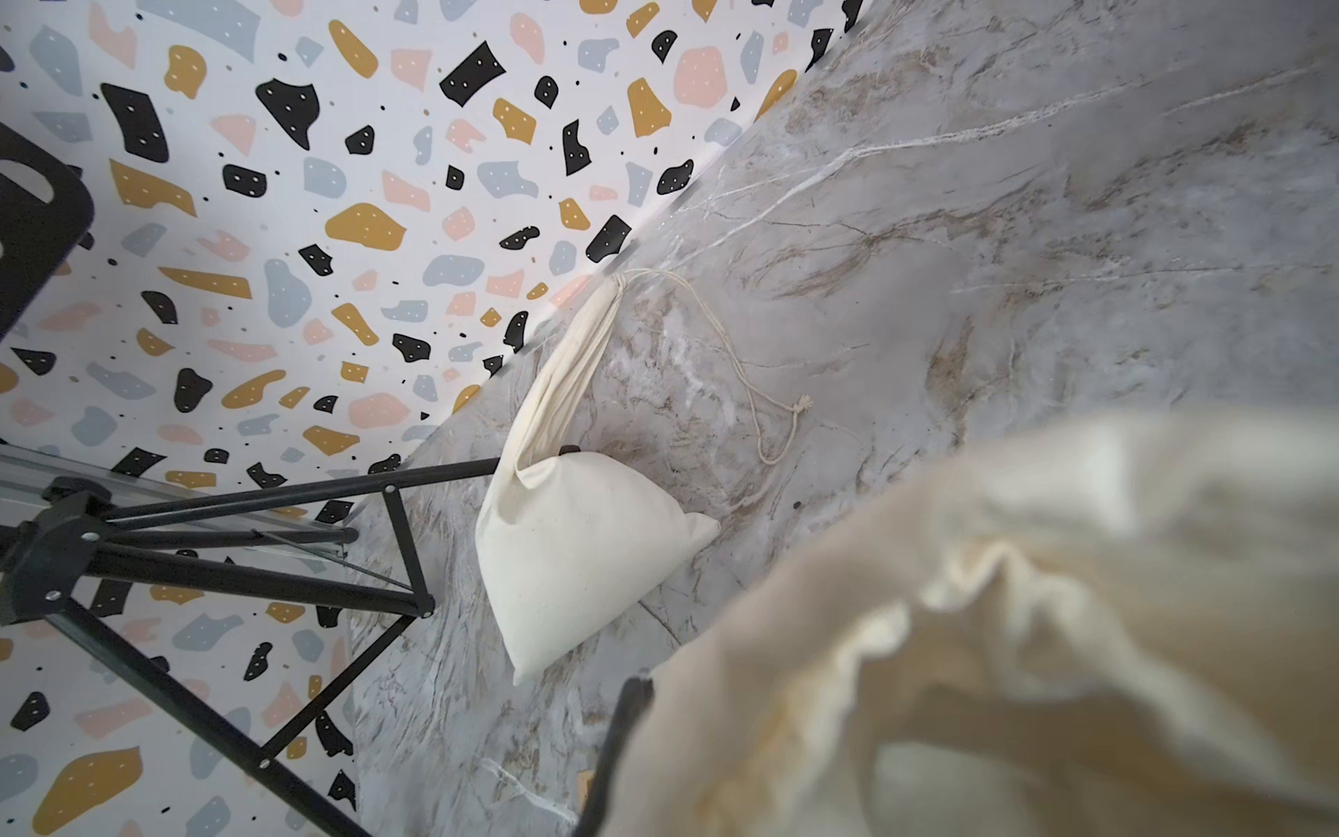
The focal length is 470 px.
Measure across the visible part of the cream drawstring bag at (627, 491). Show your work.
True span: about 16.0 cm
Endpoints: (506, 441), (719, 530)
Span in the image = sqrt((719 - 506)^2 + (530 - 441)^2) = 231 px
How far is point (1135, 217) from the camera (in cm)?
29.0
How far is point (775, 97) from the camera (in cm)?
50.9
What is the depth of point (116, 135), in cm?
32.3
